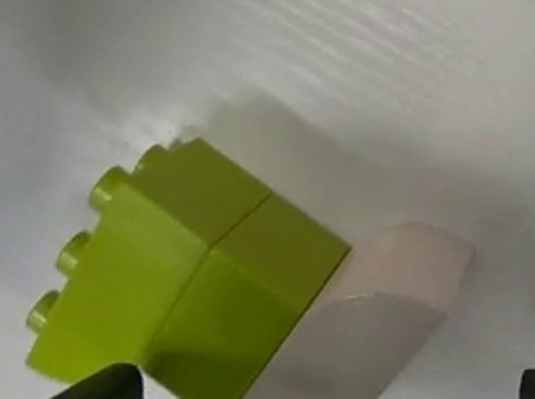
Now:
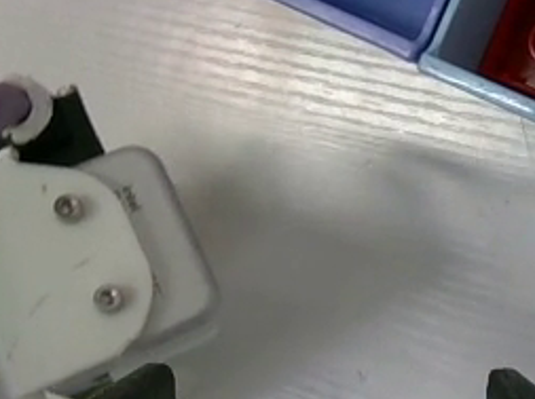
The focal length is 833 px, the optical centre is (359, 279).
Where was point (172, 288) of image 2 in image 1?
moved
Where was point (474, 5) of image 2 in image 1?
out of view
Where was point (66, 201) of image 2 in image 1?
moved
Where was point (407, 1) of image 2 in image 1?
out of view
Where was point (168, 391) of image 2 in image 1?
on the gripper
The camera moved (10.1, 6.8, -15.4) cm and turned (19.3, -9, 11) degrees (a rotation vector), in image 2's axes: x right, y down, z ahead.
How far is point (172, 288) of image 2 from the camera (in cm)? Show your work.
Match in image 1: it moved, so can't triangulate
Estimated depth ≈ 16.8 cm
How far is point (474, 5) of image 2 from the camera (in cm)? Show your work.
Match in image 1: out of view, so can't triangulate
Estimated depth ≈ 21.0 cm
